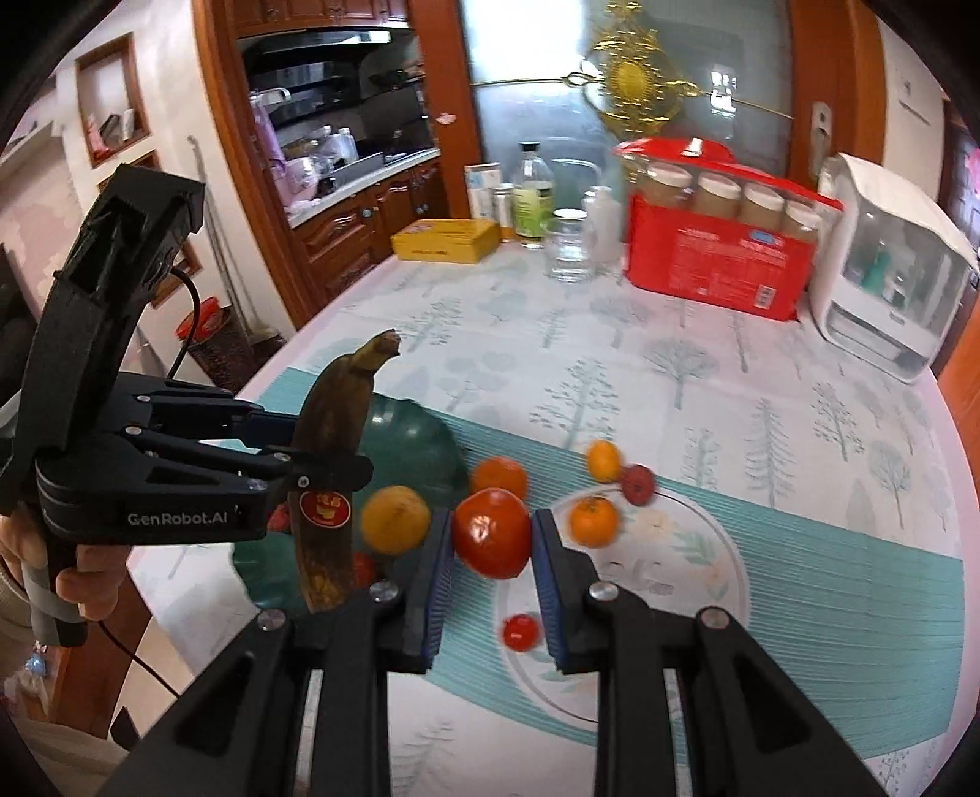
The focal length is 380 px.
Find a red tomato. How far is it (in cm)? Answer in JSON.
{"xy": [491, 524], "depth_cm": 11.4}
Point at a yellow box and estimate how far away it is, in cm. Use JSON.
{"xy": [427, 239], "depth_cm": 61.1}
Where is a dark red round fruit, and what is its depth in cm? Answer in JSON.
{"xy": [522, 632], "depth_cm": 22.1}
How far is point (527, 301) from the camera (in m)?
0.509
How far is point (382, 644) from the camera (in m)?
0.064
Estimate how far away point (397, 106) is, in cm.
147.4
